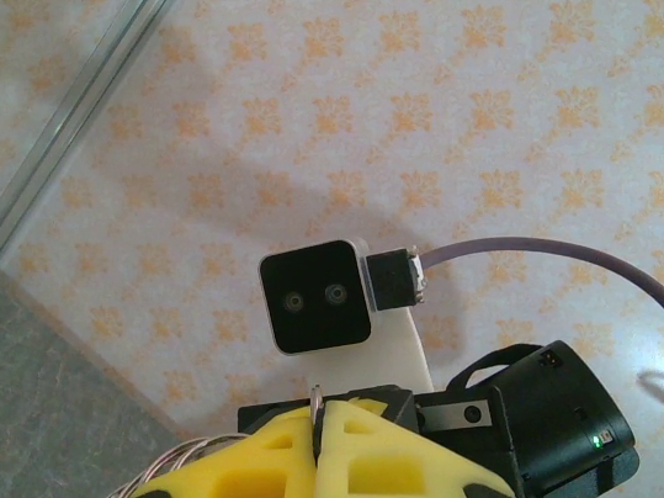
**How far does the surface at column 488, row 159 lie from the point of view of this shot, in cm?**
59.2 centimeters.

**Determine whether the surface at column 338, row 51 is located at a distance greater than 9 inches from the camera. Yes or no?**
Yes.

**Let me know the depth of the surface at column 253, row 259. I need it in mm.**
647 millimeters.

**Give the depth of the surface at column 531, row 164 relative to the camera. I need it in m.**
0.586 meters.

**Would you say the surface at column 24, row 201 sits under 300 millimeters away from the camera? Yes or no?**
No.

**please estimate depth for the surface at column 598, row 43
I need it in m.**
0.556 meters.

